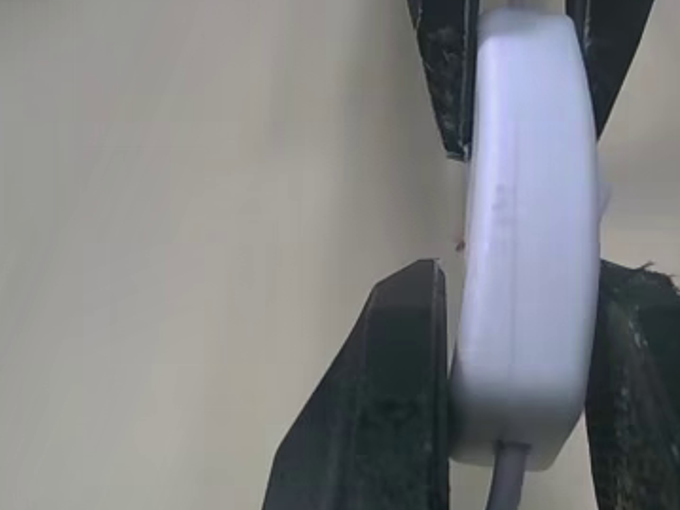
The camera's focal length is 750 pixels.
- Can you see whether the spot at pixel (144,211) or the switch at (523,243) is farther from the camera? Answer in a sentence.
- Depth comparison of the spot at pixel (144,211) and the switch at (523,243): the farther is the spot at pixel (144,211).
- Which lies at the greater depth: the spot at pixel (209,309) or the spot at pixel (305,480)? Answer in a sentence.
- Of the spot at pixel (209,309) and the spot at pixel (305,480), the more distant from the viewpoint is the spot at pixel (209,309).
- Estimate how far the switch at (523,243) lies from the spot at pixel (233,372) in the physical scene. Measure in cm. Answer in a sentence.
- The straight-line distance between the spot at pixel (233,372) and the switch at (523,243) is 11.9 cm.
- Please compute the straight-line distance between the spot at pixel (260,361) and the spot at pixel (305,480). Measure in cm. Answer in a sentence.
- Between the spot at pixel (260,361) and the spot at pixel (305,480), the distance is 11.8 cm.
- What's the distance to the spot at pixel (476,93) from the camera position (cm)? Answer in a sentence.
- The spot at pixel (476,93) has a depth from the camera of 9.0 cm.
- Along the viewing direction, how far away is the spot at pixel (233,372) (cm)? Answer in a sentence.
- The camera sees the spot at pixel (233,372) at a depth of 18.2 cm.
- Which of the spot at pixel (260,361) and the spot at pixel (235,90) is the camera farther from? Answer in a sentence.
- Between the spot at pixel (260,361) and the spot at pixel (235,90), the greater distance from the camera belongs to the spot at pixel (235,90).
